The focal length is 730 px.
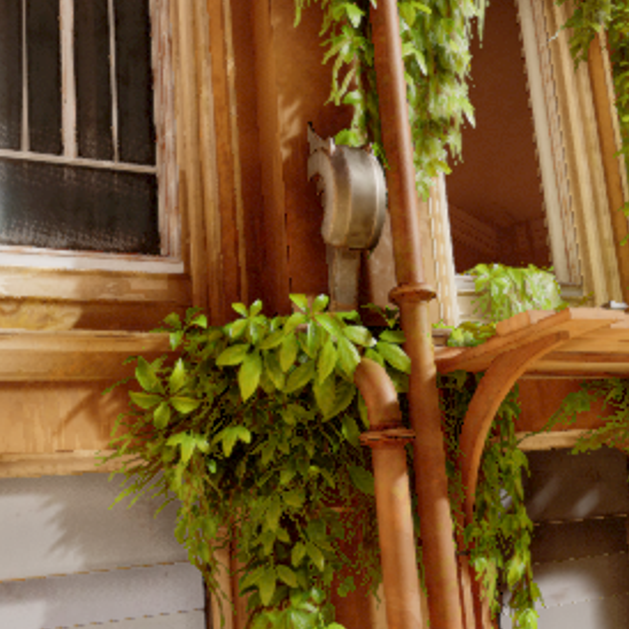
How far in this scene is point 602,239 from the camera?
214 inches

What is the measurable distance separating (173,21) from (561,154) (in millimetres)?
2970

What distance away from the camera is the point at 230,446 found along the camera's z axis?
357 cm

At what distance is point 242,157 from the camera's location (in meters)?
4.36

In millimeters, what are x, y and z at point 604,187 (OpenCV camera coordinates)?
(2199, -933, 5543)

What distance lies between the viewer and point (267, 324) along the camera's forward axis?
145 inches

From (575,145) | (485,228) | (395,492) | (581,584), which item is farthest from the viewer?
(485,228)

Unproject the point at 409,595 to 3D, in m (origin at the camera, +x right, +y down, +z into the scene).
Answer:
(0.43, 1.28, 3.18)

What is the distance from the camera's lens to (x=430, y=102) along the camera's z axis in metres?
4.73

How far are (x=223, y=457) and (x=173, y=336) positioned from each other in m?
0.66

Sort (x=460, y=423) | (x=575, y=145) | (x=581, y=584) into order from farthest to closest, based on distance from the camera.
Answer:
1. (x=575, y=145)
2. (x=581, y=584)
3. (x=460, y=423)

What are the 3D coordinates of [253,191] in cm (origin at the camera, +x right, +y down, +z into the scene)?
(-34, -68, 433)

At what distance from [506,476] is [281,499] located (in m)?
1.33

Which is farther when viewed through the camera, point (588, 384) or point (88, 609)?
point (588, 384)

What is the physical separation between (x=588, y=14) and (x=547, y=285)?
7.31ft

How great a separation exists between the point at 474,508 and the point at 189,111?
281 centimetres

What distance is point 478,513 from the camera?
12.8 ft

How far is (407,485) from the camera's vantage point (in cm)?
335

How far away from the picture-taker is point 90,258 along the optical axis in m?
4.15

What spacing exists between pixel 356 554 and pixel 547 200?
340 centimetres

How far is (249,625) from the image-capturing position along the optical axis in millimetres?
3459

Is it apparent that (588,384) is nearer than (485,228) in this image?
Yes

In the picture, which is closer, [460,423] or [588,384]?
[460,423]
